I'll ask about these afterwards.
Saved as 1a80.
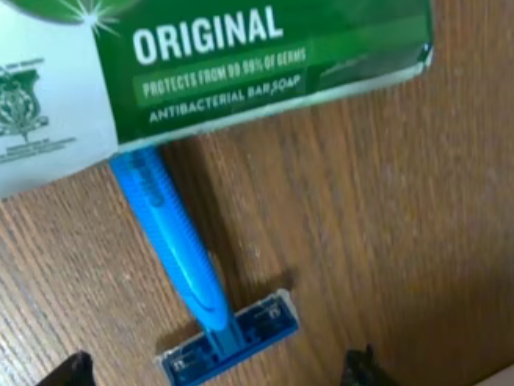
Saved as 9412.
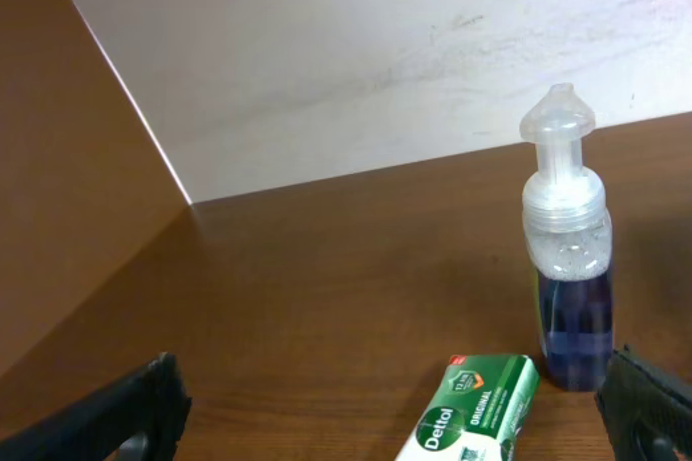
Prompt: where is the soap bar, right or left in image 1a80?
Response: Left.

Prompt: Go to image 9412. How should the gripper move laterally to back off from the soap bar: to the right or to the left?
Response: Left.

